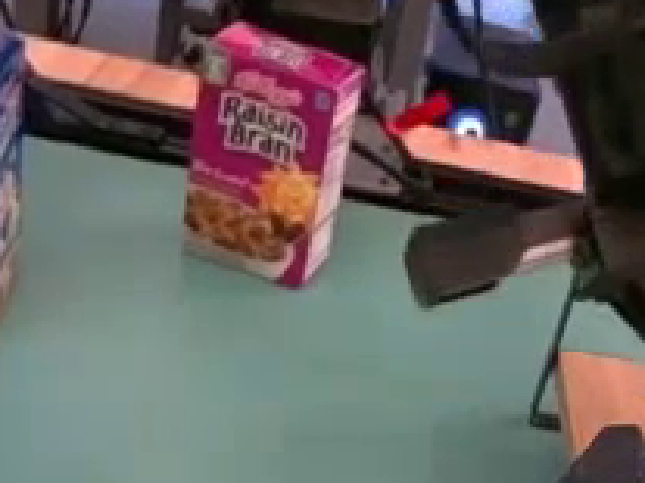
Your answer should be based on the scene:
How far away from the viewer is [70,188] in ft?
2.097

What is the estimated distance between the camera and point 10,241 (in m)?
0.518

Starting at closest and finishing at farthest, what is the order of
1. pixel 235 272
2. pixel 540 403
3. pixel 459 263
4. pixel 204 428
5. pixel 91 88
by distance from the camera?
pixel 459 263 < pixel 204 428 < pixel 540 403 < pixel 235 272 < pixel 91 88

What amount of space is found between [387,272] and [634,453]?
0.523m

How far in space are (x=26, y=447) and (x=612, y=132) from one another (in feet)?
0.905

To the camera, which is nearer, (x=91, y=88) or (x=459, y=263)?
(x=459, y=263)

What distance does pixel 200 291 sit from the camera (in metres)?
0.562

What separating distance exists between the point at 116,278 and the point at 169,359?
74mm

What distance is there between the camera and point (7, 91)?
0.478m

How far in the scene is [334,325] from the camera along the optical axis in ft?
1.815

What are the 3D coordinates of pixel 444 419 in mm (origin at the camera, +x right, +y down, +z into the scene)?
(59, 87, 493)

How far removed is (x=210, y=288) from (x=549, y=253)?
293 millimetres

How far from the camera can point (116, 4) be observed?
9.951 feet

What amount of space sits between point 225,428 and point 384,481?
0.242 ft

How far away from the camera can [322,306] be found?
568 mm

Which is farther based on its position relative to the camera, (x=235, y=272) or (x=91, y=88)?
(x=91, y=88)

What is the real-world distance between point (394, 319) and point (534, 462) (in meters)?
0.130

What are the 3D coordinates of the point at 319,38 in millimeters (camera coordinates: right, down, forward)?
(1, -117, 614)

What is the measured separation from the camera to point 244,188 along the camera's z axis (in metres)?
0.563

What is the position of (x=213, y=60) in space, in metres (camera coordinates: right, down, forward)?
(-0.051, -0.089, 0.541)

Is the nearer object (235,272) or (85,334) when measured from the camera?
(85,334)

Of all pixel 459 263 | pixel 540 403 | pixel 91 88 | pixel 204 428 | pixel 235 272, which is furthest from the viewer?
pixel 91 88

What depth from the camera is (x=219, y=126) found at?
0.554 metres
